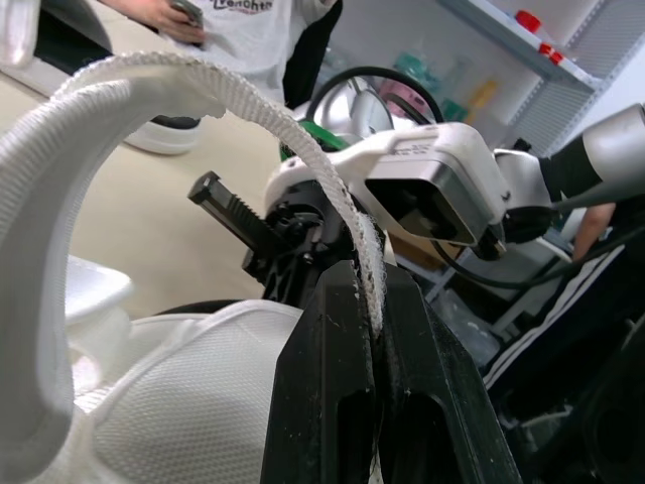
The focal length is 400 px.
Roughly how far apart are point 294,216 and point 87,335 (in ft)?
0.323

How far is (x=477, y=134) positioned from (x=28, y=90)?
314 millimetres

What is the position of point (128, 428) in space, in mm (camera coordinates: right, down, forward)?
(-41, 39, 83)

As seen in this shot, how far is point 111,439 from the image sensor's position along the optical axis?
8.1 cm

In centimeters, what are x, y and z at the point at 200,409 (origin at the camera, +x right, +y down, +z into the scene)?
(-2.8, 3.9, 9.1)

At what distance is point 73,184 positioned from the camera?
60 mm

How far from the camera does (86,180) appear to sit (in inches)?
2.51

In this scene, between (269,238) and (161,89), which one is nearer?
(161,89)

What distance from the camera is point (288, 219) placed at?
0.181 metres

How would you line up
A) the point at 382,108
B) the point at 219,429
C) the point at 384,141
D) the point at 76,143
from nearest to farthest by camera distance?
the point at 76,143 → the point at 219,429 → the point at 384,141 → the point at 382,108

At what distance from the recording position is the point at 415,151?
144 mm

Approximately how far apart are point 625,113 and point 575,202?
68mm

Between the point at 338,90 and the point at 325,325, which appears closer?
the point at 325,325

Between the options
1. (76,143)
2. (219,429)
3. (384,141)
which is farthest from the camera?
(384,141)

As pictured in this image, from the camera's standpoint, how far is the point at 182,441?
0.085m

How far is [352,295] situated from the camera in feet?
0.233

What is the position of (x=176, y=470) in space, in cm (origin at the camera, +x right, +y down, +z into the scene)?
(-3.0, 4.7, 8.1)

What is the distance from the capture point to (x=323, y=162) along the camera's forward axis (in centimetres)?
7.6

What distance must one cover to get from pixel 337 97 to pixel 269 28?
0.941 meters

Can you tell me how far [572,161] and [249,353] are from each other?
0.292 meters

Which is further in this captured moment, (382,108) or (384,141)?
(382,108)

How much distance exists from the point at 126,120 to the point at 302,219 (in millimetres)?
115

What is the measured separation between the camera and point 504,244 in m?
0.171
